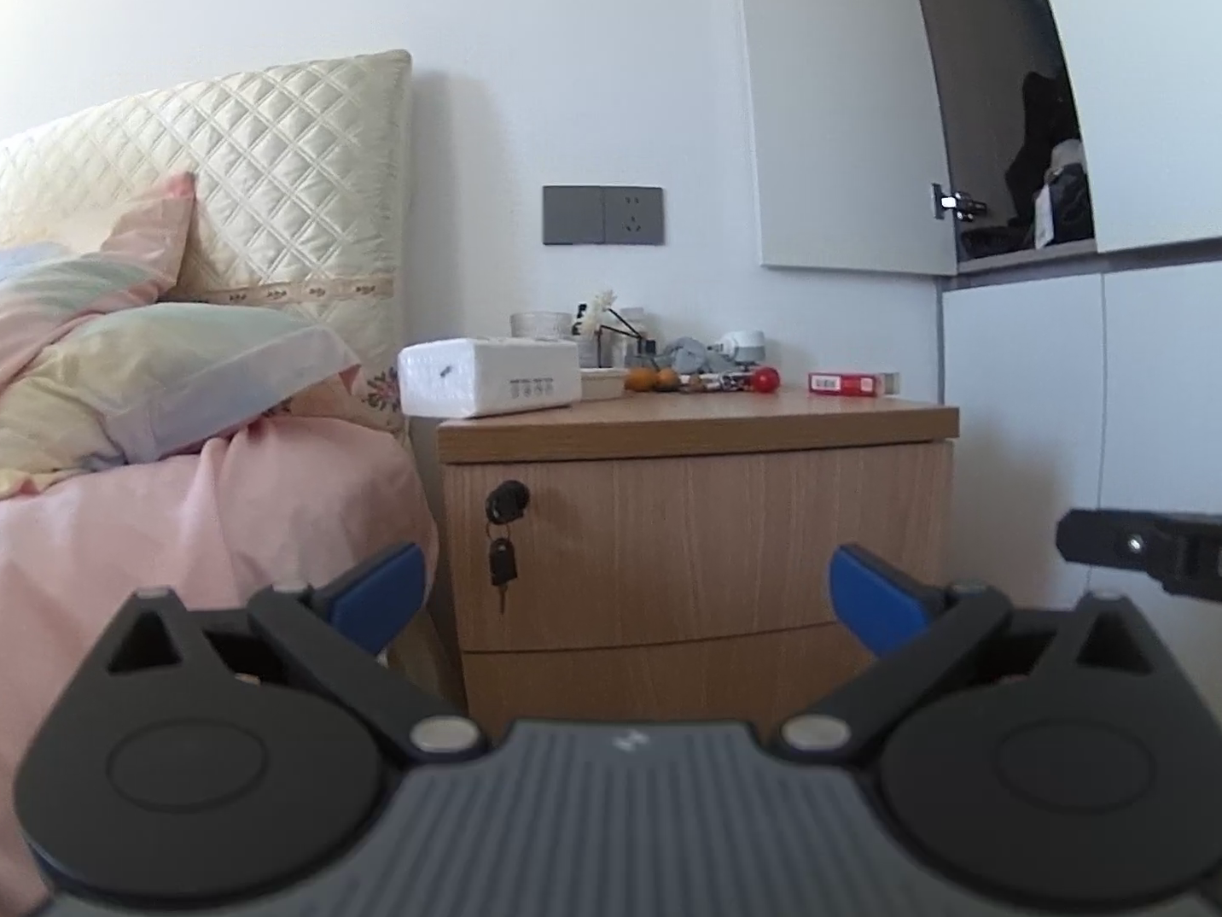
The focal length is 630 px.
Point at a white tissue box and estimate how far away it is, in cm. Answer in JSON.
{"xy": [491, 375], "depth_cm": 47.0}
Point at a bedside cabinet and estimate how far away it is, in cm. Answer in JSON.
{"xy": [697, 514], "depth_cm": 45.3}
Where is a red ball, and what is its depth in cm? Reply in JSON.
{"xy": [765, 379], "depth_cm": 69.9}
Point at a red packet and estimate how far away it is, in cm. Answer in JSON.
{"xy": [849, 383], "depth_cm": 62.5}
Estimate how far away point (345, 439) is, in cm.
56.5
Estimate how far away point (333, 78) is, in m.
0.695
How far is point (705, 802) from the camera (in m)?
0.049
